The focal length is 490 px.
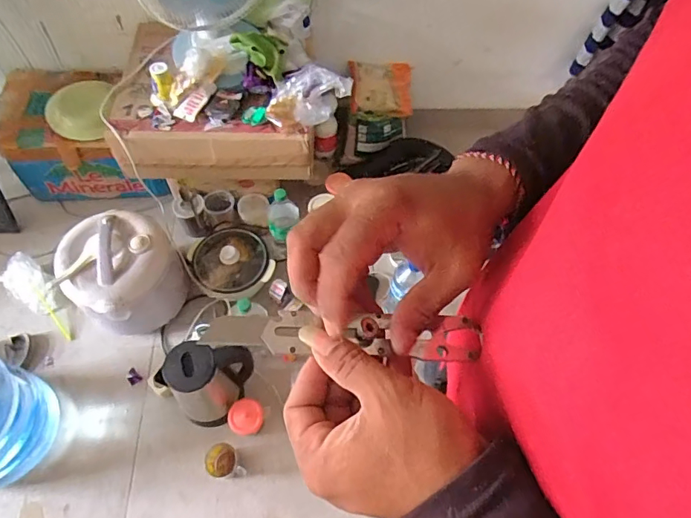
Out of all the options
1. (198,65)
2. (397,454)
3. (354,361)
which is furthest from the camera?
(198,65)

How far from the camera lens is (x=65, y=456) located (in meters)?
1.108

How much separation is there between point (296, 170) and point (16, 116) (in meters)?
0.775

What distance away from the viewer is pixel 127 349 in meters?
1.251

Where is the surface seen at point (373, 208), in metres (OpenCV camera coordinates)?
(0.015, -0.026, 0.256)

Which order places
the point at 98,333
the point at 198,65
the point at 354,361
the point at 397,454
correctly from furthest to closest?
the point at 98,333 → the point at 198,65 → the point at 354,361 → the point at 397,454

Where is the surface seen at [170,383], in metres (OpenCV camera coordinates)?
(-0.358, 0.254, 0.992)

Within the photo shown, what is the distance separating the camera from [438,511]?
215mm

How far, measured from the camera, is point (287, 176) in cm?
119.5

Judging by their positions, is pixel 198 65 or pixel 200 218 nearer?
pixel 198 65

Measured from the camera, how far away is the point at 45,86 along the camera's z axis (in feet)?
4.177

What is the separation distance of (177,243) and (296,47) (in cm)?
64.8

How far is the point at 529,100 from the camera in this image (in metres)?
1.584

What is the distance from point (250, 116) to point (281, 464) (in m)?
0.812

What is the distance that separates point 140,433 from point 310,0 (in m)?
1.111

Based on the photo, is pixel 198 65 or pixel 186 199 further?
pixel 186 199

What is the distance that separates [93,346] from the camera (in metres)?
1.254

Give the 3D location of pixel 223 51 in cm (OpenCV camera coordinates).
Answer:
(-28.6, -48.6, 113.2)

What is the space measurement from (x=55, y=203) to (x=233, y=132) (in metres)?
0.743

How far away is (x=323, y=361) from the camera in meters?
0.265

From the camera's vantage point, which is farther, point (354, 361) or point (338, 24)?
point (338, 24)

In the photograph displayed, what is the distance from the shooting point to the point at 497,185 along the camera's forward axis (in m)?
0.295

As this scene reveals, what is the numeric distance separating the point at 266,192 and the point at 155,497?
799 mm
